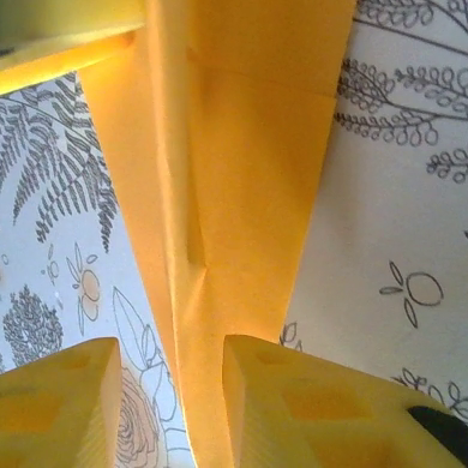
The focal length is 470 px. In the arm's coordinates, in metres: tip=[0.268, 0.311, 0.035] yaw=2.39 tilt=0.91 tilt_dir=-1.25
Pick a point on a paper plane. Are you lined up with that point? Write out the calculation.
Paper plane: at (247, 132)
Where the gripper would land if lowered straight down: (240, 330)
Offset right in the image ≈ 0.005 m
Offset up in the image ≈ 0.044 m
Image right, in the arm's axes = (cos(yaw), sin(yaw)) = (cos(2.39), sin(2.39)) = (-0.731, 0.683)
Image up, in the arm's axes = (-sin(yaw), cos(yaw)) = (-0.683, -0.731)
Move = offset right · image right + offset up · image up = 0.005 · (-0.731, 0.683) + 0.044 · (-0.683, -0.731) = (-0.034, -0.029) m
New position = tip + move = (0.268, 0.311) + (-0.034, -0.029) = (0.234, 0.282) m
Distance to move = √((-0.034)² + (-0.029)²) = 0.045 m
Lined up (within 0.02 m)? 0.045 ≥ 0.02, so no
